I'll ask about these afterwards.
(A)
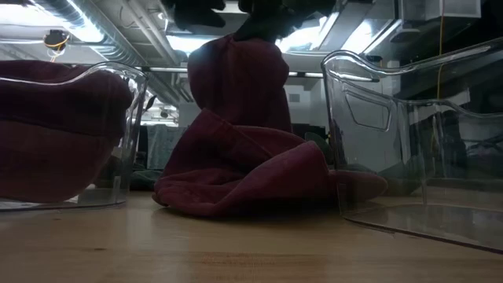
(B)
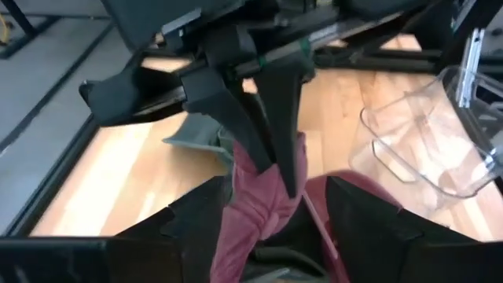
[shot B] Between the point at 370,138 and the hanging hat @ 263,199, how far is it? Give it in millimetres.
405 mm
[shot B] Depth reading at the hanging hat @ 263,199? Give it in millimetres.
149 mm
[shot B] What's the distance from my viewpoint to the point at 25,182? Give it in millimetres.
1604 mm
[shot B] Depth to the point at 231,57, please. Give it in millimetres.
137 mm
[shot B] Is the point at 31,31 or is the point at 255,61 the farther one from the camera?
The point at 31,31
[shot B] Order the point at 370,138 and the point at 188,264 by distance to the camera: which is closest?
The point at 188,264
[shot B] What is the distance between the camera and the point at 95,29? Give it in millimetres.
2959 mm
